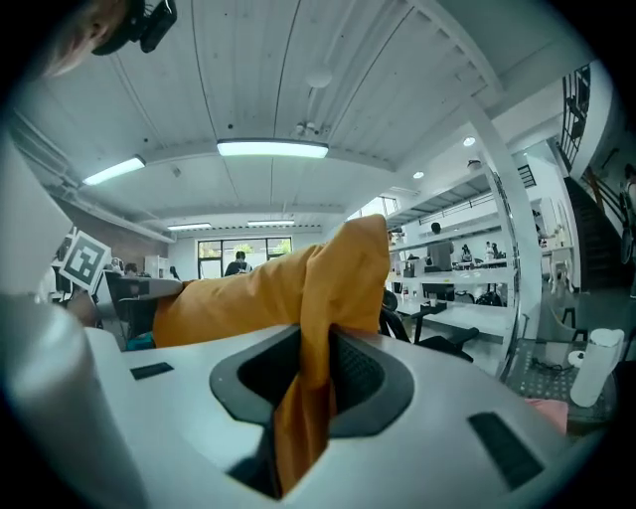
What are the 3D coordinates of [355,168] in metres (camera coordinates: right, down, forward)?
(0.630, -1.336, 2.268)

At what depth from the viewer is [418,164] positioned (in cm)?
177.8

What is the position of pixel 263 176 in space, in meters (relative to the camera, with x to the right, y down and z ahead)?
(-0.892, -1.215, 2.285)

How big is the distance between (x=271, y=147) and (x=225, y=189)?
1.646 metres

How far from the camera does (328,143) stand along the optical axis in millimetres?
1753

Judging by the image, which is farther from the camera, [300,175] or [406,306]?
[300,175]

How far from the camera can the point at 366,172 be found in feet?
7.752

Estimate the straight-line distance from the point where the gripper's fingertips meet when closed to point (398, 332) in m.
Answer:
0.904

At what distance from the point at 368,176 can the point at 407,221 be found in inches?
42.89

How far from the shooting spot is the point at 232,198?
2738 mm

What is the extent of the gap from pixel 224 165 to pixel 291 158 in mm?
1012

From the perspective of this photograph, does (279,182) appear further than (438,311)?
Yes

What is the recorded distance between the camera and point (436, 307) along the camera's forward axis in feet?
4.112

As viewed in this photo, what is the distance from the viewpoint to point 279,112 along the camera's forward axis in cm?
121.3

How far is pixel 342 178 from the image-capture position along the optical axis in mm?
2560

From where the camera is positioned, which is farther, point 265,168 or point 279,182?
point 279,182

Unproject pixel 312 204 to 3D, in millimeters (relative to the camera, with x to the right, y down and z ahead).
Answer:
(-113, -1087, 3543)

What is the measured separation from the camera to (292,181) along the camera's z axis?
2540 millimetres

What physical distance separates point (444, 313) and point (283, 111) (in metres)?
2.667

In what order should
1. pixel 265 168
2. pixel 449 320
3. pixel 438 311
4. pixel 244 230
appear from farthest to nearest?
1. pixel 244 230
2. pixel 265 168
3. pixel 438 311
4. pixel 449 320

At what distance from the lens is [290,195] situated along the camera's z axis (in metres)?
3.018

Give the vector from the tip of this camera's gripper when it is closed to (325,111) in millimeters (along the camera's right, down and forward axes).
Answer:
(95, -1520, 1159)

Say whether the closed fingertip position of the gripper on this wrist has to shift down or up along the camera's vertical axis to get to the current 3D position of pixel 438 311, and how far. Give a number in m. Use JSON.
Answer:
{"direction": "down", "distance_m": 0.601}

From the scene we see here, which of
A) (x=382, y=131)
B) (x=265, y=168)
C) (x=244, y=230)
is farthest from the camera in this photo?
(x=244, y=230)

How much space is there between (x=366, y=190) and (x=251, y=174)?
2208 mm

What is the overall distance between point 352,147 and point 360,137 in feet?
0.667

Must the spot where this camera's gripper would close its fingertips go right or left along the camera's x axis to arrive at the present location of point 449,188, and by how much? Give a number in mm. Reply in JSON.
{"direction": "right", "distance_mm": 1234}
